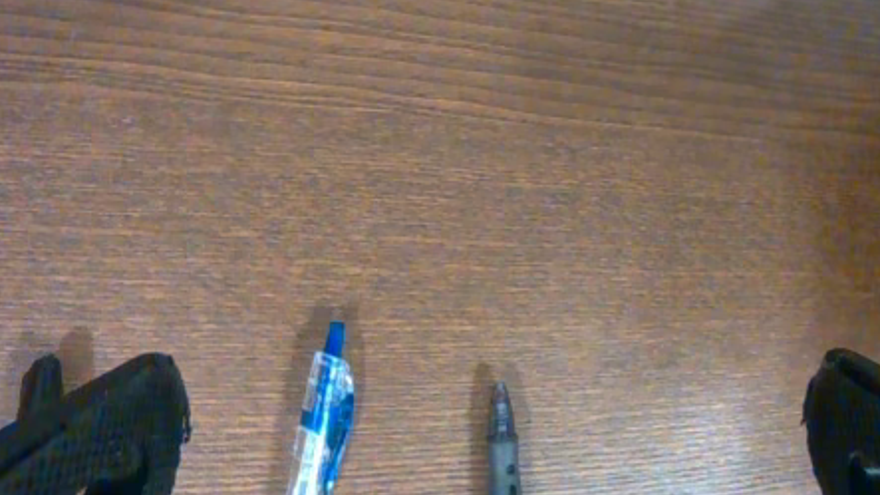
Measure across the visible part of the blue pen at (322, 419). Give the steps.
Real span ≈ 1.6 cm
Opposite edges: (300, 415), (351, 426)
Span in pixels = √((351 - 300)² + (426 - 415)²) = 52 px
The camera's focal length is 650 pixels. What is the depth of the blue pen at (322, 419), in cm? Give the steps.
Depth = focal length · real span / span in pixels = 650 · 1.6 / 52 = 20.0 cm
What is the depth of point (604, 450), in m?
0.229
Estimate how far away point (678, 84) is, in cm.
25.4
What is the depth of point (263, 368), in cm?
20.9
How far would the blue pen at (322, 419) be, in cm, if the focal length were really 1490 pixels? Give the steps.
Depth = focal length · real span / span in pixels = 1490 · 1.6 / 52 = 45.8 cm
